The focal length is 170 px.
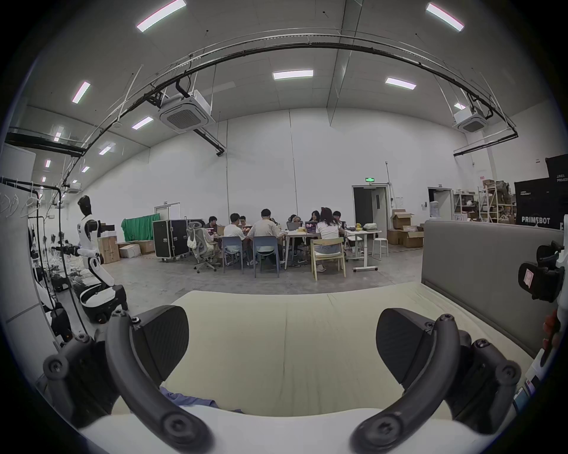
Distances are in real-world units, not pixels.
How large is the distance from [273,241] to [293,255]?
1.380 m

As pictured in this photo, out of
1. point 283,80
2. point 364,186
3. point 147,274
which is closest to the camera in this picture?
point 147,274

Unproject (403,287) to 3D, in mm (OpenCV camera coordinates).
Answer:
(914, 461, 1031)

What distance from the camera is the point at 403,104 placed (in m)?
4.464

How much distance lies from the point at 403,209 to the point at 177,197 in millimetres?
9280

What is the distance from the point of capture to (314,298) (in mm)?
1117

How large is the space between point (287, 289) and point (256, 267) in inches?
60.14

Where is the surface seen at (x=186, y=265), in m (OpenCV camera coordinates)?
(-2.719, 1.042, 4.104)

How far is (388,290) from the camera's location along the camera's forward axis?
105.1 cm

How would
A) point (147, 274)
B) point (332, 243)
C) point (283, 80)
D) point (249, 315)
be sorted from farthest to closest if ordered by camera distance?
1. point (283, 80)
2. point (147, 274)
3. point (332, 243)
4. point (249, 315)

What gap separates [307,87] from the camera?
4.302 m

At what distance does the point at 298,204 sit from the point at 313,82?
431.0 cm

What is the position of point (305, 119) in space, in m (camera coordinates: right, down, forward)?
(0.828, -4.216, 5.621)

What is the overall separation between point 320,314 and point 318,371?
0.439 metres

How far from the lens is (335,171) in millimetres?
5673

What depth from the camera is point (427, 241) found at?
0.985 m

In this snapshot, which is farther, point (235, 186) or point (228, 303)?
point (235, 186)

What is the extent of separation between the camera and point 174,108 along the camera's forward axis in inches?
85.46

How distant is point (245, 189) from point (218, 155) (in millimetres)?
1878

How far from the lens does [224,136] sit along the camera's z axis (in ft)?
19.454

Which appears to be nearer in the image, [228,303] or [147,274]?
[228,303]

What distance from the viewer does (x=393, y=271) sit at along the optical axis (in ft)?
8.637

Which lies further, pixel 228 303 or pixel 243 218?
pixel 243 218
